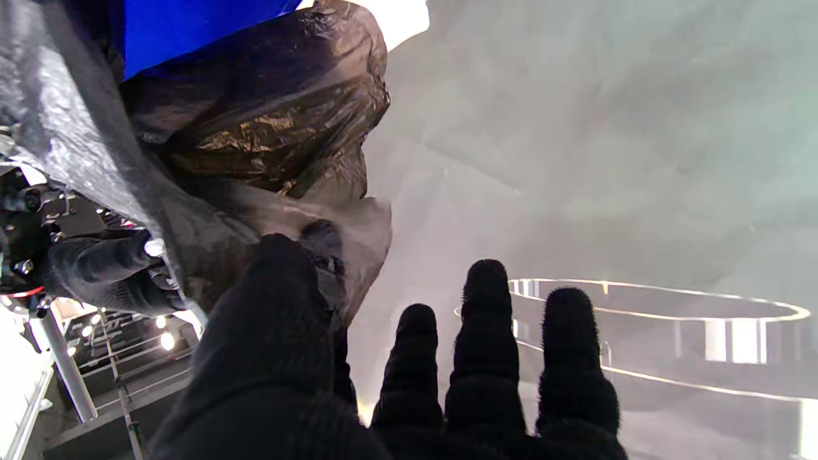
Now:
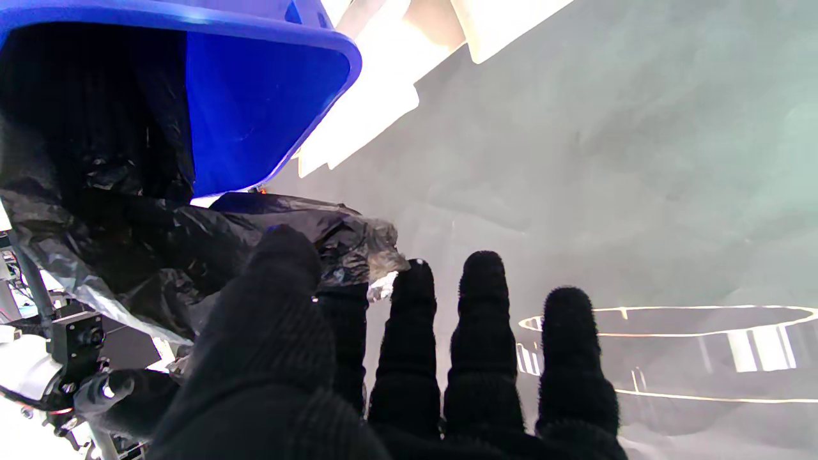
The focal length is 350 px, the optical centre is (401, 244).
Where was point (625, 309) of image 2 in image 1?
[607, 283]
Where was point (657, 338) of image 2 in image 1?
[632, 317]
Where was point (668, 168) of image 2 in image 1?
[686, 139]
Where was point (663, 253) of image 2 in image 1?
[659, 231]
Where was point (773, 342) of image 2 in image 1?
[750, 335]
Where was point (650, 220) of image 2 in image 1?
[654, 194]
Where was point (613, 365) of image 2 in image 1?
hidden
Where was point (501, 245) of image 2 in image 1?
[493, 203]
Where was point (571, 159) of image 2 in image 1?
[584, 116]
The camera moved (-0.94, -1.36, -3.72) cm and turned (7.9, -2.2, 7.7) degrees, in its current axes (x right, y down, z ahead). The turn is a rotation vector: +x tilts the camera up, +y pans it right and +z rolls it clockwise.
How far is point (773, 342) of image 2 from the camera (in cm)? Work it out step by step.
In image 1: (750, 335)
Lens distortion: too large to triangulate
Estimated depth ≈ 38.3 cm
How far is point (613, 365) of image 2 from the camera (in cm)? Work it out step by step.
In image 1: hidden, so can't triangulate
Estimated depth ≈ 51.6 cm
